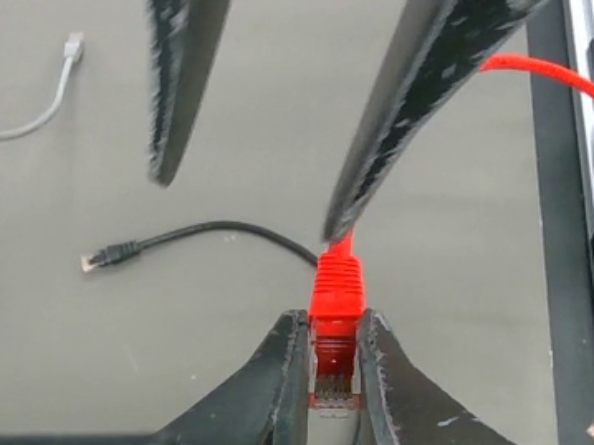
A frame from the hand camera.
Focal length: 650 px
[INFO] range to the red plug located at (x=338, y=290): 154 millimetres
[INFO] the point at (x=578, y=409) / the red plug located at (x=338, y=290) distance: 347 millimetres
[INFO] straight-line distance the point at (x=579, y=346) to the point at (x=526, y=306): 46 millimetres
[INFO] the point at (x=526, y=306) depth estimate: 459 millimetres
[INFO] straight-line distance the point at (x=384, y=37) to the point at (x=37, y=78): 319 millimetres
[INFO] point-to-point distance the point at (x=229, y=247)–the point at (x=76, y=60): 248 millimetres
